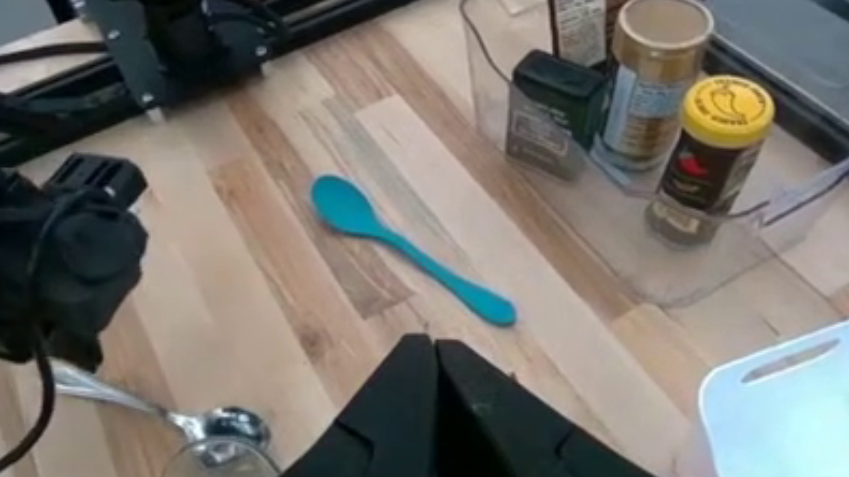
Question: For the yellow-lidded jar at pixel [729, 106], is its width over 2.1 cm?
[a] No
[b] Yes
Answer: [b]

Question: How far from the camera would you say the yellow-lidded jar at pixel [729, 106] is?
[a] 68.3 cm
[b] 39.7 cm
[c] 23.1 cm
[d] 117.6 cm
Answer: [b]

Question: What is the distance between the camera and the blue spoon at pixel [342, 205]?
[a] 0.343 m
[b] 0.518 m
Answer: [b]

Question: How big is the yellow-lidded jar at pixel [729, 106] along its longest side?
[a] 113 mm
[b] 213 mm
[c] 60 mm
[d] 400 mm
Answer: [a]

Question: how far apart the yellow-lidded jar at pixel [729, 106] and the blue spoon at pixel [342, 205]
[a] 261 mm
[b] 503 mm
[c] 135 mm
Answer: [a]

